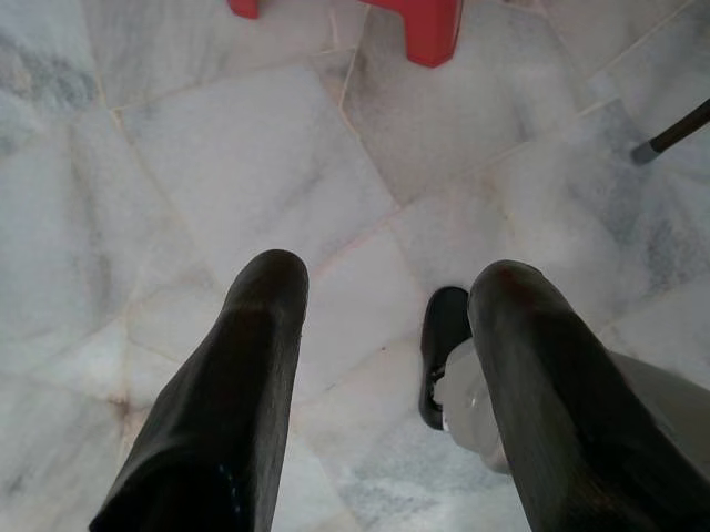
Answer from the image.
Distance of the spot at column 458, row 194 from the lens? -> 633 mm.
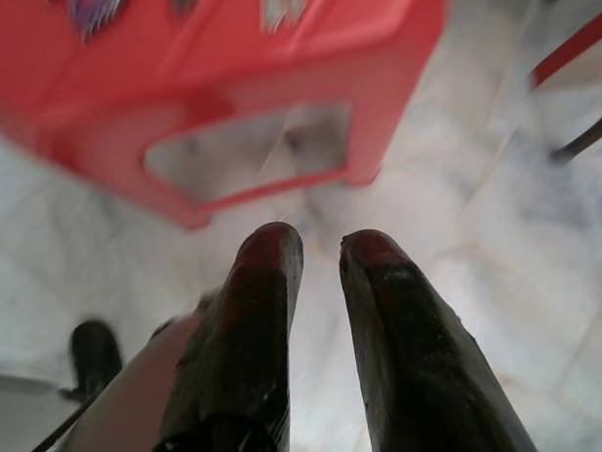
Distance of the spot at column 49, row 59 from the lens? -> 196 mm.
